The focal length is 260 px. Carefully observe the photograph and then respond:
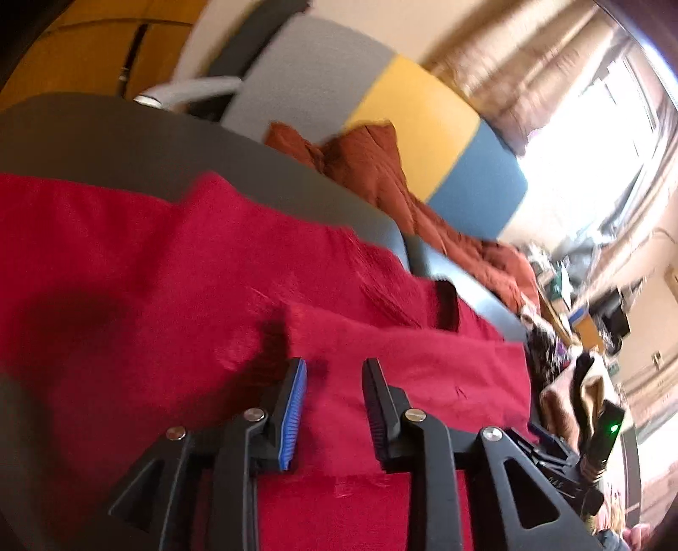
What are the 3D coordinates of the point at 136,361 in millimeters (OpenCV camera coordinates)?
(-95, 32, 96)

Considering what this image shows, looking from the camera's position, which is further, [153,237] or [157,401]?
[153,237]

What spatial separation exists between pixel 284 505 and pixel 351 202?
0.328m

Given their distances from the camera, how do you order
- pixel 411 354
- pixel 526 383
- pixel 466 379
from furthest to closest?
pixel 526 383 → pixel 466 379 → pixel 411 354

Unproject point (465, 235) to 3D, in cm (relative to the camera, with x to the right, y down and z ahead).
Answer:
(50.0, -22.7, 88.7)

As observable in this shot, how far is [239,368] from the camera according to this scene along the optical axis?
12.2 centimetres

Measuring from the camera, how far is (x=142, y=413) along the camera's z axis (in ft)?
0.286

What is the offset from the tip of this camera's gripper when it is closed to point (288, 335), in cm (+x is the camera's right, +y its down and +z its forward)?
(-2.4, -1.3, 0.8)

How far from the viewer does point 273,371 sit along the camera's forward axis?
0.427 feet

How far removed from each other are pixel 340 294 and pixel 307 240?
50mm

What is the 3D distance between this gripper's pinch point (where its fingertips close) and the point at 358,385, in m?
0.023

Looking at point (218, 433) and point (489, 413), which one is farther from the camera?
point (489, 413)

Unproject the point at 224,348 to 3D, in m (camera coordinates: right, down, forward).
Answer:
(-0.056, 0.027, 0.123)

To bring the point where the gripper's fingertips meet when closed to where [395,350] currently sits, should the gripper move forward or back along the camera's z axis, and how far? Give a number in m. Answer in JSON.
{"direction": "forward", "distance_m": 0.033}

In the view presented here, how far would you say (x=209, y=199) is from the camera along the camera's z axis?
0.161 m

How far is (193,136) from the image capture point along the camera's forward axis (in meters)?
0.241

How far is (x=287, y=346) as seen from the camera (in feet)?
0.453

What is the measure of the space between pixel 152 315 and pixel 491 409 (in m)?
0.270

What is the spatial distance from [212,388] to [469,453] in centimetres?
11.2

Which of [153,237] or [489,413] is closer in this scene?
[153,237]

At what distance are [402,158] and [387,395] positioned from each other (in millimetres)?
839

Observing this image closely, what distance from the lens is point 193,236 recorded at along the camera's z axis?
0.464ft

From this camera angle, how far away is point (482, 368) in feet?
0.713

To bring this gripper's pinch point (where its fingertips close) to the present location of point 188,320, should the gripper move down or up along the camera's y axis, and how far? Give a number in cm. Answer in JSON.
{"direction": "up", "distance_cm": 2.2}

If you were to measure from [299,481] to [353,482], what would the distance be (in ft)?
0.099

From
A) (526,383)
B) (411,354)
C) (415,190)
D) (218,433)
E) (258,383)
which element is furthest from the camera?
(415,190)

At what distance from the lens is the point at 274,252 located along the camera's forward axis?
176 mm
